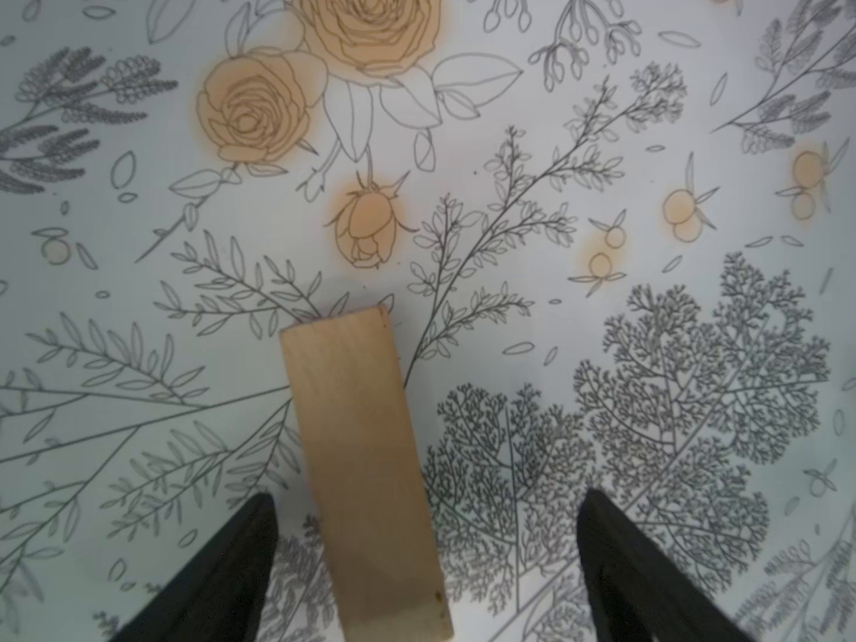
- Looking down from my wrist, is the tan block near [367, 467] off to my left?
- yes
